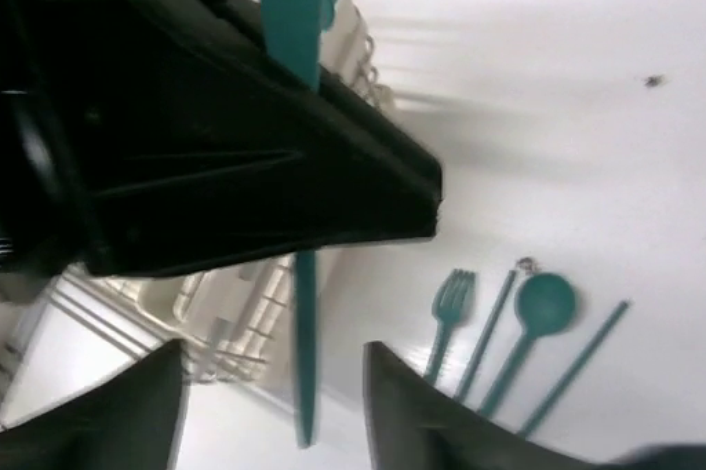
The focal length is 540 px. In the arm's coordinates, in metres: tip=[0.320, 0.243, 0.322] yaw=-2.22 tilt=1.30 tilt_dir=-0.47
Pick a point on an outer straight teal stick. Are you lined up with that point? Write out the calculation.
Outer straight teal stick: pixel (553, 397)
Going straight down, the gripper lands at: (510, 441)
Offset right in the picture ≈ 0.034 m
Offset up in the picture ≈ 0.028 m
Picture right, in the arm's axes = (cos(yaw), sin(yaw)) = (cos(-2.22), sin(-2.22)) = (-0.605, -0.797)
Picture up, in the arm's axes = (-sin(yaw), cos(yaw)) = (0.797, -0.605)
Move = offset right * picture right + offset up * picture up = 0.034 * (-0.605, -0.797) + 0.028 * (0.797, -0.605) = (0.002, -0.044) m
Target = tip + move = (0.320, 0.243) + (0.002, -0.044) = (0.322, 0.199) m
Distance to move = sqrt(0.002^2 + (-0.044)^2) = 0.044 m
Lined up (within 0.02 m)? 0.044 >= 0.02, so no
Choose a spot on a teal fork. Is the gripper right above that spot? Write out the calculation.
Teal fork: pixel (452, 303)
Going straight down, the gripper lands at: (510, 441)
Offset right in the picture ≈ -0.028 m
Offset up in the picture ≈ 0.106 m
Picture right, in the arm's axes = (cos(yaw), sin(yaw)) = (cos(-2.22), sin(-2.22)) = (-0.605, -0.797)
Picture up, in the arm's axes = (-sin(yaw), cos(yaw)) = (0.797, -0.605)
Move = offset right * picture right + offset up * picture up = -0.028 * (-0.605, -0.797) + 0.106 * (0.797, -0.605) = (0.101, -0.042) m
Target = tip + move = (0.320, 0.243) + (0.101, -0.042) = (0.421, 0.201) m
Distance to move = sqrt(0.101^2 + (-0.042)^2) = 0.109 m
Lined up (within 0.02 m)? 0.109 >= 0.02, so no
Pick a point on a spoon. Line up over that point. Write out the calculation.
Spoon: pixel (548, 297)
Going straight down, the gripper lands at: (510, 441)
Offset right in the picture ≈ 0.042 m
Offset up in the picture ≈ 0.096 m
Picture right, in the arm's axes = (cos(yaw), sin(yaw)) = (cos(-2.22), sin(-2.22)) = (-0.605, -0.797)
Picture up, in the arm's axes = (-sin(yaw), cos(yaw)) = (0.797, -0.605)
Move = offset right * picture right + offset up * picture up = 0.042 * (-0.605, -0.797) + 0.096 * (0.797, -0.605) = (0.051, -0.092) m
Target = tip + move = (0.320, 0.243) + (0.051, -0.092) = (0.371, 0.151) m
Distance to move = sqrt(0.051^2 + (-0.092)^2) = 0.105 m
Lined up before the move (within 0.02 m)? 0.105 >= 0.02, so no
